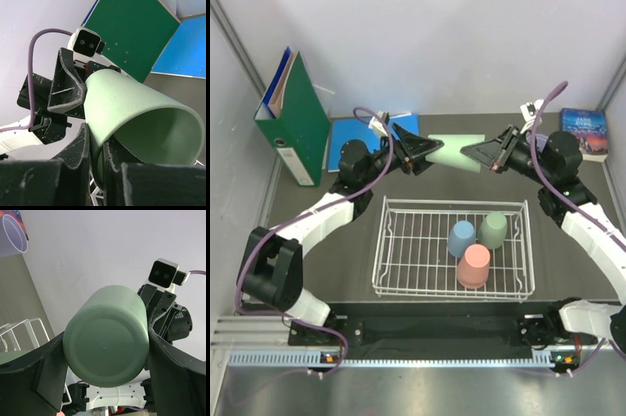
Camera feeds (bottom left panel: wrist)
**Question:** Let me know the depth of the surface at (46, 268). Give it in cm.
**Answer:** 71.5 cm

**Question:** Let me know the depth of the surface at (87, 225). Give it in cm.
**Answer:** 66.1 cm

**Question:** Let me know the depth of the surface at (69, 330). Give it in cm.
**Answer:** 11.1 cm

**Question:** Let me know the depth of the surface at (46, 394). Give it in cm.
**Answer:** 9.0 cm

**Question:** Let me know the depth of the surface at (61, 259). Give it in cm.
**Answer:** 70.3 cm

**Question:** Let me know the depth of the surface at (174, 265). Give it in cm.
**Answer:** 28.4 cm

